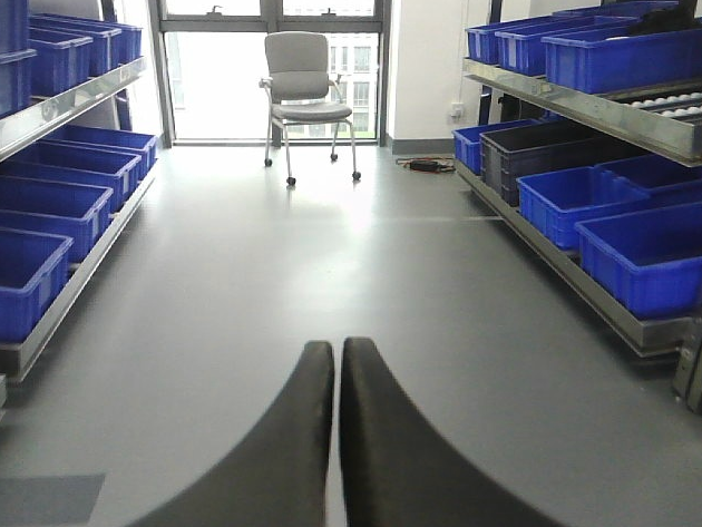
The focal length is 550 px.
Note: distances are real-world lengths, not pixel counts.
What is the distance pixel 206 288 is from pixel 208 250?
0.37 meters

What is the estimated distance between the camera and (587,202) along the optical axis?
2.27m

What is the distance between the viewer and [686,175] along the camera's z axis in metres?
2.13

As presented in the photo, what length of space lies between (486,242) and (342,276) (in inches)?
28.81

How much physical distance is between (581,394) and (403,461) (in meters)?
1.67

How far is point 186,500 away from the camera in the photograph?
0.210ft

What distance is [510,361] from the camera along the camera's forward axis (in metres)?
1.72

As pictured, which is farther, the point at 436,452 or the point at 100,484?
the point at 100,484

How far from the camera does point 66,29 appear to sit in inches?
78.54

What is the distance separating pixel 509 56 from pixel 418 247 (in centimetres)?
90.4

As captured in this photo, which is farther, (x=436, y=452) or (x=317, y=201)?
(x=317, y=201)

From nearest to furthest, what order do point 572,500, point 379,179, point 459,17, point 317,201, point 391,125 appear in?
point 572,500 < point 317,201 < point 379,179 < point 459,17 < point 391,125

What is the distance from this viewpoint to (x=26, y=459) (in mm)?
1348

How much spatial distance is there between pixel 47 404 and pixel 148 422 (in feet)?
1.04

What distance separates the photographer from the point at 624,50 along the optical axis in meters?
1.66

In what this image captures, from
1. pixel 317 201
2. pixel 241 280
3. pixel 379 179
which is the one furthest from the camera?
pixel 379 179

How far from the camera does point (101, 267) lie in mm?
2311

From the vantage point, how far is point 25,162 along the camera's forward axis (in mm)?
2146

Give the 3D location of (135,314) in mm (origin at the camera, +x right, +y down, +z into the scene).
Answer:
(-766, 182, 1958)

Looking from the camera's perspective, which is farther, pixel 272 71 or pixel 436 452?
pixel 272 71

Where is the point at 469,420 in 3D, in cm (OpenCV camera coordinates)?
(31.4, 41.6, 149.3)

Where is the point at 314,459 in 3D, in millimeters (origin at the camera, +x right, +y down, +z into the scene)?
(-5, 26, 74)

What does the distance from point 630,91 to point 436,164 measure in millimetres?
1953
